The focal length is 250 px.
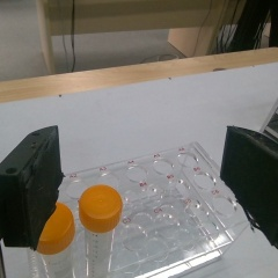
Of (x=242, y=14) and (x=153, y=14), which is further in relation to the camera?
(x=153, y=14)

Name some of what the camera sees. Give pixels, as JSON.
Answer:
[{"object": "clear rack", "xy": [170, 203]}]

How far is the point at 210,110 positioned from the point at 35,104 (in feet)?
0.878

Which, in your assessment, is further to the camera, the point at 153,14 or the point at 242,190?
the point at 153,14

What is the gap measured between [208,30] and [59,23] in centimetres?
100.7

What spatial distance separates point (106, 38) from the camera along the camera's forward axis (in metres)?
2.316

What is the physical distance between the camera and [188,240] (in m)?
0.170

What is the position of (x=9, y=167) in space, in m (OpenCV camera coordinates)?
(-0.035, 0.008, 0.066)

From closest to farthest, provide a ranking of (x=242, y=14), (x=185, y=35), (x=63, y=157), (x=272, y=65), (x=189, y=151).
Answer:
(x=189, y=151) < (x=63, y=157) < (x=272, y=65) < (x=242, y=14) < (x=185, y=35)

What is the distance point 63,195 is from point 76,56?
200.0 cm

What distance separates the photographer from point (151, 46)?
88.91 inches

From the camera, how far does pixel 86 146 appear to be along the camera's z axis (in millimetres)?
313

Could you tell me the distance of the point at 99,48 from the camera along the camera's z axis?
2.144 m

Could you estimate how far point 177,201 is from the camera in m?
0.188

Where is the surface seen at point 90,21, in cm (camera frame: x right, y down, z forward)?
(-28.2, -68.9, 145.1)

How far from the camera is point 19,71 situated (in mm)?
1776

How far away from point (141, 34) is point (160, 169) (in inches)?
98.45

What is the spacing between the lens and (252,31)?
1464 millimetres
